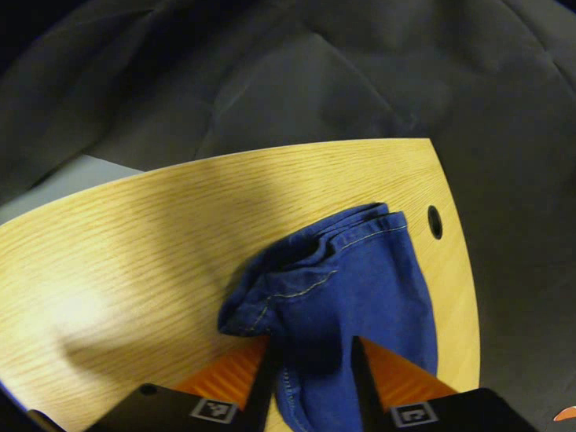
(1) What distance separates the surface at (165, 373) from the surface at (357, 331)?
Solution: 134 millimetres
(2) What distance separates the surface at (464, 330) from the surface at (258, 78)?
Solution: 775 millimetres
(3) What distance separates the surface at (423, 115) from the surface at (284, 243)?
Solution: 453 millimetres
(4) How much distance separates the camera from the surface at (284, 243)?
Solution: 156 millimetres
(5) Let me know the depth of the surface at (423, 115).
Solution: 415 millimetres
